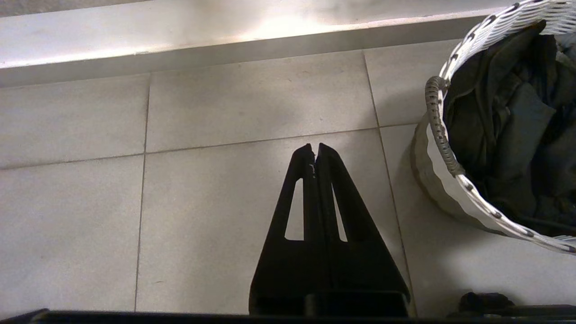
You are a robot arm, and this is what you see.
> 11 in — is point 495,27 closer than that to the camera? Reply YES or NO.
NO
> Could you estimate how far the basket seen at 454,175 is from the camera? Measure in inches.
15.1 in
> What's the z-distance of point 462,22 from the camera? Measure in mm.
760 mm
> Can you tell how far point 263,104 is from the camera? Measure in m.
0.784 m
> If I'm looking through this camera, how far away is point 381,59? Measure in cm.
80.5 cm
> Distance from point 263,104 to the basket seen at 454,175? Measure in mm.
522 mm
